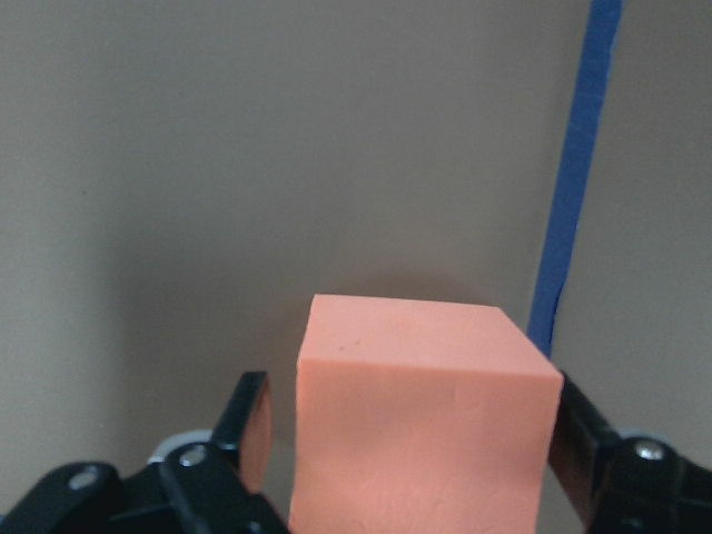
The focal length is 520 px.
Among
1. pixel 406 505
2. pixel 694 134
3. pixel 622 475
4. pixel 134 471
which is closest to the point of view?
pixel 622 475

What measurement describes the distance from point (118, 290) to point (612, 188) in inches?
6.61

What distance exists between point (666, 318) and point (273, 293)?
0.14m

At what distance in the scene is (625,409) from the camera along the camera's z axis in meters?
0.19

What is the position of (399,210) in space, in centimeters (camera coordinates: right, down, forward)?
(1.1, -1.8, 17.1)

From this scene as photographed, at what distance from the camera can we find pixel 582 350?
7.13 inches

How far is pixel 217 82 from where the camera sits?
16.2 centimetres

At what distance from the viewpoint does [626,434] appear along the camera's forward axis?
18.7 centimetres

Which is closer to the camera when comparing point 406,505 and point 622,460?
point 622,460

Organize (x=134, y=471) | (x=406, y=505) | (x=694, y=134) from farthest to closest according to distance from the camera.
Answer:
(x=134, y=471)
(x=694, y=134)
(x=406, y=505)

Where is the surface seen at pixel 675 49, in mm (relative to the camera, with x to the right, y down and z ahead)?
(96, -67, 161)

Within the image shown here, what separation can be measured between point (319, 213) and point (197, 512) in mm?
104

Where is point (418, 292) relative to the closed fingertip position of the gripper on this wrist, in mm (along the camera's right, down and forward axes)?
(7, -30, 17)

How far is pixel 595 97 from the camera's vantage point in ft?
0.54

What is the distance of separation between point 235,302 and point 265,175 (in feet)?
0.14

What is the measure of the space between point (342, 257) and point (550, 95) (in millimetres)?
84

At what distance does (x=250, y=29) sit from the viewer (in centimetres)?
15.9

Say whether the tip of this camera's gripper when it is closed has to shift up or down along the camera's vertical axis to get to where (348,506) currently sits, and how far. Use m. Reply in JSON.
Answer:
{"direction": "down", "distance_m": 0.019}

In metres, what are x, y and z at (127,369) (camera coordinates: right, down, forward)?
(-0.083, 0.037, 0.182)

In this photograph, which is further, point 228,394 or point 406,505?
point 228,394

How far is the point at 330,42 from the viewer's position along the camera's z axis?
0.16 m

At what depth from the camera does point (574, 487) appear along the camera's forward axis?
11.4cm

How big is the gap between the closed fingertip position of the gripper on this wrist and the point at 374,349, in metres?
0.04

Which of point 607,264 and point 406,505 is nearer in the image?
point 406,505

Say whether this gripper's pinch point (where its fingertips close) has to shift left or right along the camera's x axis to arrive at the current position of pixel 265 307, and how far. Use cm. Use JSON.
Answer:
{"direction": "left", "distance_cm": 4.6}

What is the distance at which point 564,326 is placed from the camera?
7.06 inches
